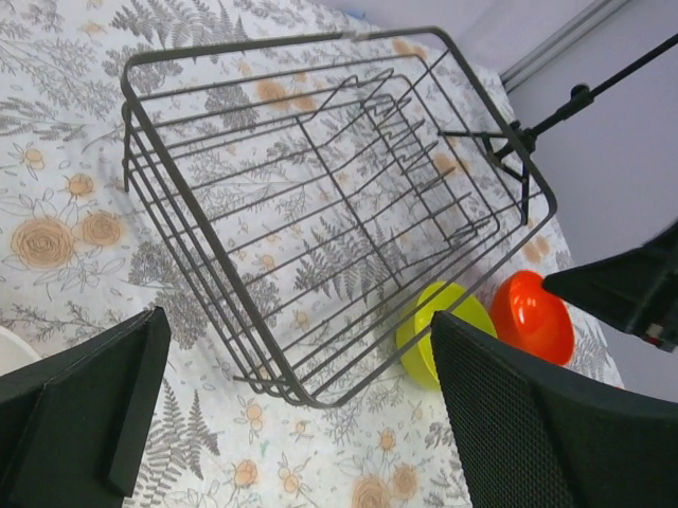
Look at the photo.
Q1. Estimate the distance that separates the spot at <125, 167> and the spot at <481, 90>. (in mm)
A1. 394mm

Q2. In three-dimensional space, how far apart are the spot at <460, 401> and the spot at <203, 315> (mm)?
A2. 270mm

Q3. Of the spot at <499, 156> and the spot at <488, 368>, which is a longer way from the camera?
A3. The spot at <499, 156>

